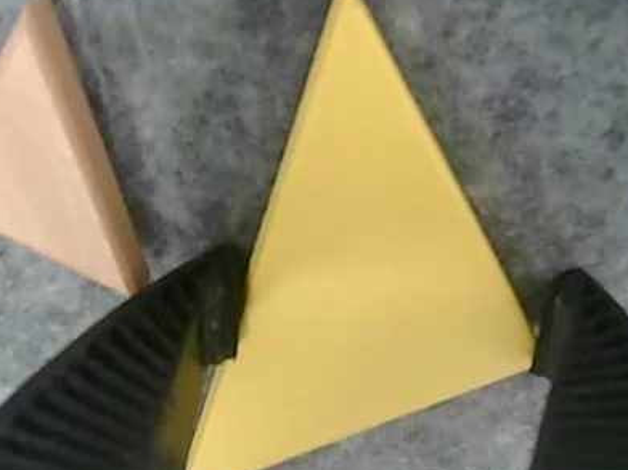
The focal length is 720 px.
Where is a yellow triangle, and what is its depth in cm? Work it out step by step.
Pixel: (384, 311)
Edges: (258, 233), (522, 315)
Size in pixels = sqrt((522 - 258)**2 + (315 - 233)**2) = 276 px
Actual size ~ 4.3 cm
Depth = focal length * actual size / size in pixels = 720 * 4.3 / 276 = 11.2 cm
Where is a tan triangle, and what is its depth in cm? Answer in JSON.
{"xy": [28, 174], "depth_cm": 10.5}
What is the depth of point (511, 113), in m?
0.098
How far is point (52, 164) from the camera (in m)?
0.103
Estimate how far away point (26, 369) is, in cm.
12.6
